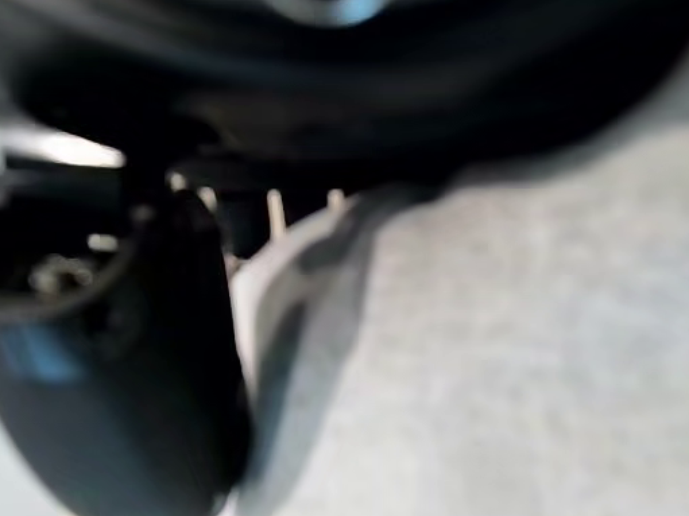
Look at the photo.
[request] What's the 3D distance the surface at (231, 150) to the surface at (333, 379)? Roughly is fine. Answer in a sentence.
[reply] Measured point to point, the surface at (231, 150) and the surface at (333, 379) are 43 mm apart.
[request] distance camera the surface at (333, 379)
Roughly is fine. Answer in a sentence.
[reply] Seen from the camera, the surface at (333, 379) lies at a depth of 73 mm.
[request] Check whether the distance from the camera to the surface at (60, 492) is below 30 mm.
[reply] No
